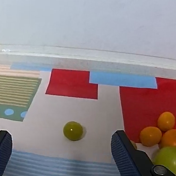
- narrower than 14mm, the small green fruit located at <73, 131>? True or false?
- false
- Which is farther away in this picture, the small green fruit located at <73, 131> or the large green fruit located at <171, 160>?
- the small green fruit
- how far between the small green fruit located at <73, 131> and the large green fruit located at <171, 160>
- 145mm
